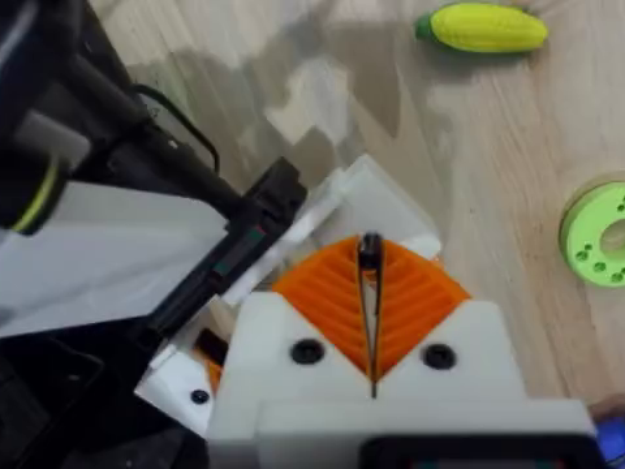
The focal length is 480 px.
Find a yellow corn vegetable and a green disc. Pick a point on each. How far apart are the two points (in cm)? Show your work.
Yellow corn vegetable: at (473, 26), depth ≈ 32.4 cm
Green disc: at (620, 222), depth ≈ 39.9 cm
Gap in the image plane ≈ 19.3 cm
Depth gap = 39.9 − 32.4 = 7.5 cm
Straight-line distance = √(gap in the image plane² + depth gap²) = √(19.3² + 7.5²) = 20.7 cm
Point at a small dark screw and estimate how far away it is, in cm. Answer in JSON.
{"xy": [438, 356], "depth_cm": 11.9}
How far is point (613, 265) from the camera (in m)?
0.394
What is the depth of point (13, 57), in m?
0.078
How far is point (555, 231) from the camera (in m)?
0.406
